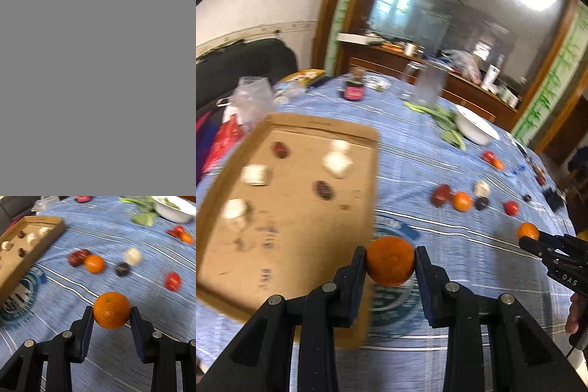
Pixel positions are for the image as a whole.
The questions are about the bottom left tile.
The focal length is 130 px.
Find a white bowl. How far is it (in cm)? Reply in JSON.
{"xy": [176, 212], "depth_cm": 27.7}
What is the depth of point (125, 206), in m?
0.391
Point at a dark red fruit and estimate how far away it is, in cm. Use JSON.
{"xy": [78, 257], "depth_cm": 23.0}
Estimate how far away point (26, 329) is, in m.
0.170
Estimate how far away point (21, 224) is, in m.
0.354
